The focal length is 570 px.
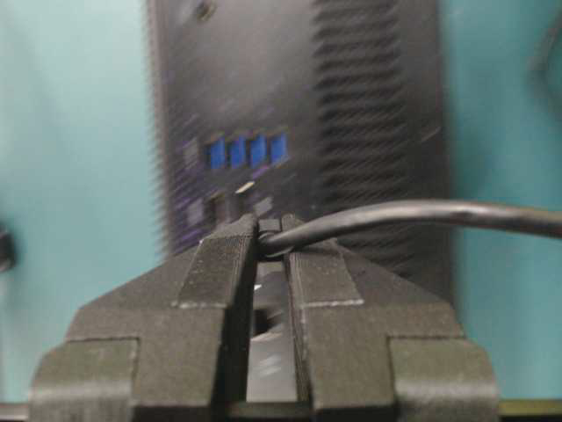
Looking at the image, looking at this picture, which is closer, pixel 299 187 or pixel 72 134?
pixel 299 187

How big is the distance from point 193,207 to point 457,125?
236mm

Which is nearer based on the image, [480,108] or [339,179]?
[339,179]

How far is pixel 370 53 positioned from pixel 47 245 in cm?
30.2

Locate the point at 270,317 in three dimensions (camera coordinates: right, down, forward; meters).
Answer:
(-0.003, 0.039, 0.227)

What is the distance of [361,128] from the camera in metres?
0.218

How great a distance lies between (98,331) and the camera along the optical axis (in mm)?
83

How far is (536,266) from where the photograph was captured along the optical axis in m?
0.389

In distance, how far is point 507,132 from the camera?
38.7 cm

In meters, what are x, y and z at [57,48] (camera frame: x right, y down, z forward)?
(-0.160, -0.124, 0.415)

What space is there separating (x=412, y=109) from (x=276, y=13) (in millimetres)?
64

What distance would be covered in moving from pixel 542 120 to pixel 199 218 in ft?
0.884

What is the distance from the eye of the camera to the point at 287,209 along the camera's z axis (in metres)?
0.222

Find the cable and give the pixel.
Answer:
[395,215]

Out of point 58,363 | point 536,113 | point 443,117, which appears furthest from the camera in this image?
point 536,113

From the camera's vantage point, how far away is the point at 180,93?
0.740 ft

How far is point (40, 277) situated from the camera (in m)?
0.425

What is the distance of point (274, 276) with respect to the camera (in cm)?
22.3
